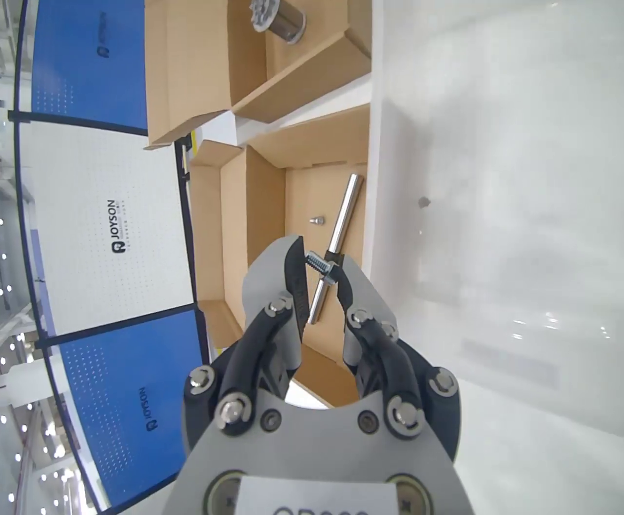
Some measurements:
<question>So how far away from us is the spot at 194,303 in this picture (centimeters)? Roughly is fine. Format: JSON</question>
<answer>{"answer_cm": 194}</answer>
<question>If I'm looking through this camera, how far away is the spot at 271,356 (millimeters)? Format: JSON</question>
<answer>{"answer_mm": 86}</answer>
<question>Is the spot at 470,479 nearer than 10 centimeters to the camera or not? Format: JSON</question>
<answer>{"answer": false}</answer>
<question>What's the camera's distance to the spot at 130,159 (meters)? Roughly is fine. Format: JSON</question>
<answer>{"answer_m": 1.67}</answer>
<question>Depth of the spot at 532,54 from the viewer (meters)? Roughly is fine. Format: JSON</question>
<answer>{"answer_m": 0.16}</answer>
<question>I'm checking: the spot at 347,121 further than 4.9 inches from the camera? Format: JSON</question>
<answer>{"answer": true}</answer>
